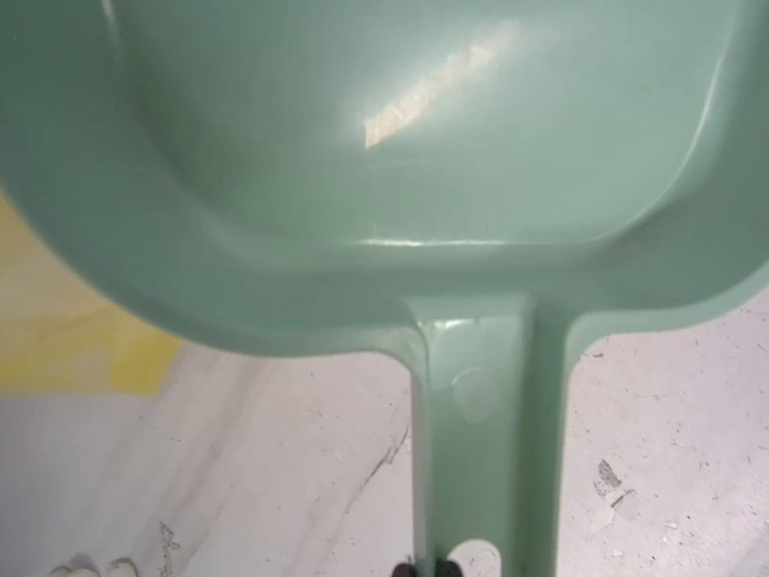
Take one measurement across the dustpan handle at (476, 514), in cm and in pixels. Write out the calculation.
Actual size ≈ 2.7 cm
Opposite edges: (414, 511), (558, 520)
Apparent size = √((558 - 414)² + (520 - 511)²) = 144 px
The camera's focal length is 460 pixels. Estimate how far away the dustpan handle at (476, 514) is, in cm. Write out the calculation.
Distance = focal length × actual size / apparent size = 460 × 2.7 / 144 = 8.6 cm
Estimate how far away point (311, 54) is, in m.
0.08
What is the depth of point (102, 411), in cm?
40.0
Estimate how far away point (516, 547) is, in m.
0.09
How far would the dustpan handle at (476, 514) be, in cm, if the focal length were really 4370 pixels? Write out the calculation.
Distance = focal length × actual size / apparent size = 4370 × 2.7 / 144 = 81.9 cm
